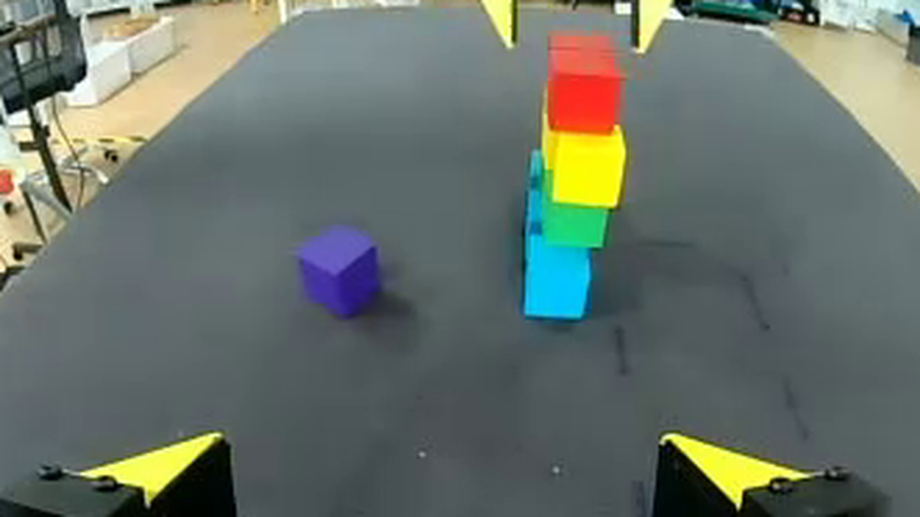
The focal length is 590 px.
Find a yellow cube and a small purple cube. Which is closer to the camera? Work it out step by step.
Yellow cube: at (587, 162), depth: about 25.6 cm
Small purple cube: at (340, 259), depth: about 28.5 cm
Depths: 25.6 < 28.5
Answer: yellow cube
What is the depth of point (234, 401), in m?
0.25
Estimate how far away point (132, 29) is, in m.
3.01
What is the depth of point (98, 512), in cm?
5.8
